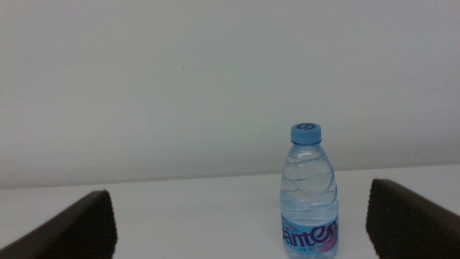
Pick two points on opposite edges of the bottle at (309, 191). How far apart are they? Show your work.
Physical size ≈ 5.9 cm
Edge pixels: (280, 191), (336, 191)
Size in pixels = 336 - 280 = 56 px
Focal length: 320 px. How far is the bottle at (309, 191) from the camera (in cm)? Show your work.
Depth = focal length × physical size / size in pixels = 320 × 5.9 / 56 = 33.7 cm
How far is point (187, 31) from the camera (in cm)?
57.6
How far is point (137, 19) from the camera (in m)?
0.57
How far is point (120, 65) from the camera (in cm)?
60.2
